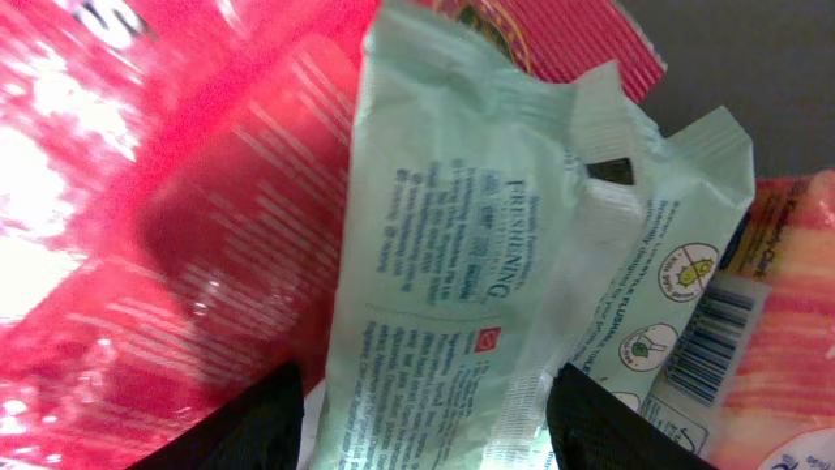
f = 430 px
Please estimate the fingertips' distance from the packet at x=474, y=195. 50 mm in a straight line.
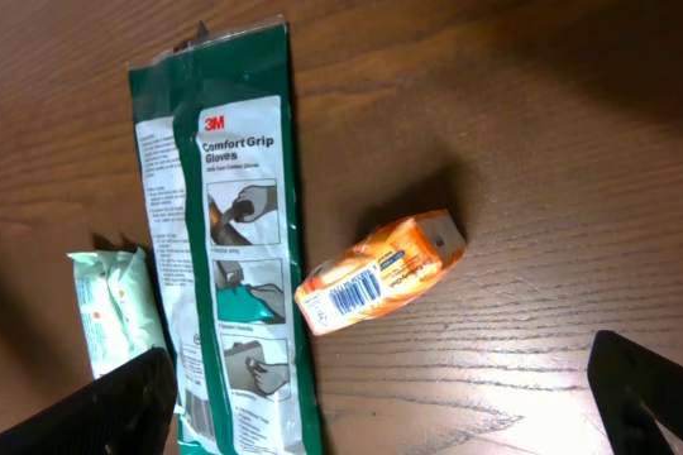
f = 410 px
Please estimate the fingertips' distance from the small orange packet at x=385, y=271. 80 mm in a straight line.
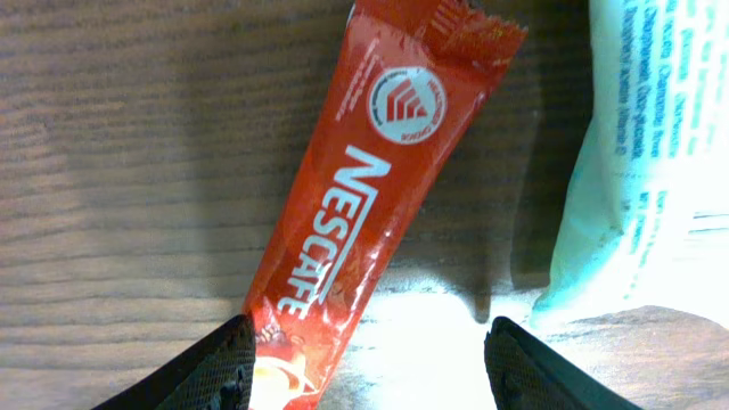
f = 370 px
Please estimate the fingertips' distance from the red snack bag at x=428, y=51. 69 mm in a straight line.
